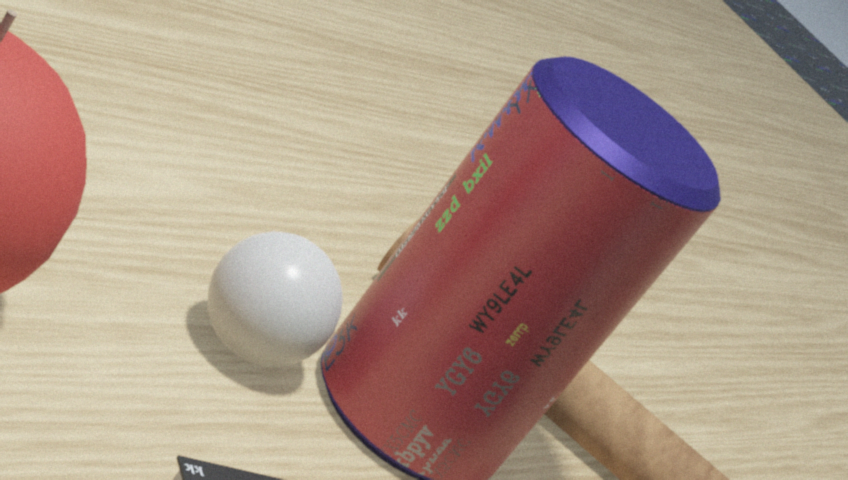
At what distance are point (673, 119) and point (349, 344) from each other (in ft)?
0.386

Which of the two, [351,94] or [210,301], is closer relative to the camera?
[210,301]

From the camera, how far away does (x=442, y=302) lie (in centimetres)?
47.2

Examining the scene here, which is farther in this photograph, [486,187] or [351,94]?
[351,94]

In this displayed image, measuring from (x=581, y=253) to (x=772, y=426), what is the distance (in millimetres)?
263

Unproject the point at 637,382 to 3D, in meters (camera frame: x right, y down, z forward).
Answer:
(0.083, 0.055, 0.643)

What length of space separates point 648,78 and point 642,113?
51.0 cm

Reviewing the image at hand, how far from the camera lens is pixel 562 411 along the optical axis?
22.15 inches

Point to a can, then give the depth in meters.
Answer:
(517, 272), 0.461 meters

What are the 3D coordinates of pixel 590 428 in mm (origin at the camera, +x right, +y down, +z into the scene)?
(56, 64, 560)

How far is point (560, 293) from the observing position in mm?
461

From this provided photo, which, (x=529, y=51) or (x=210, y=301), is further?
(x=529, y=51)

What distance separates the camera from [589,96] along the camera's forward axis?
0.465 m

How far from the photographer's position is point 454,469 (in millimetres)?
493

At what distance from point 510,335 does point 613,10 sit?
0.623 meters

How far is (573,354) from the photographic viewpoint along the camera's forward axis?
478 mm

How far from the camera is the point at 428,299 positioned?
0.475 meters

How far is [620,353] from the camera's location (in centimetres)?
65.5
